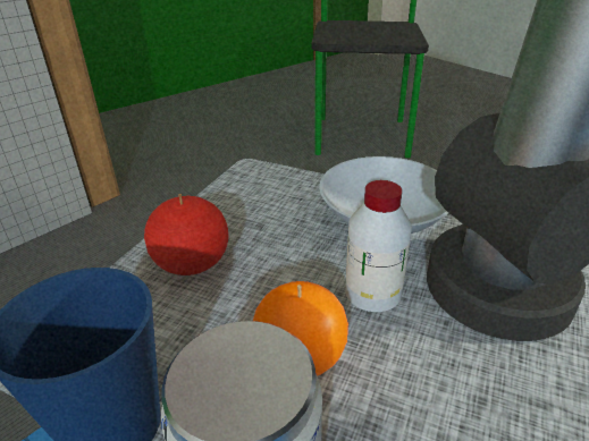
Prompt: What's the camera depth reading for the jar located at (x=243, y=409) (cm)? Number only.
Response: 22.4

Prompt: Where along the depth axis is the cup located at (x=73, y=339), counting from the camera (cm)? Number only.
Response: 32.7

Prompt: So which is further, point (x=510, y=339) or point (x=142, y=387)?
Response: point (x=510, y=339)

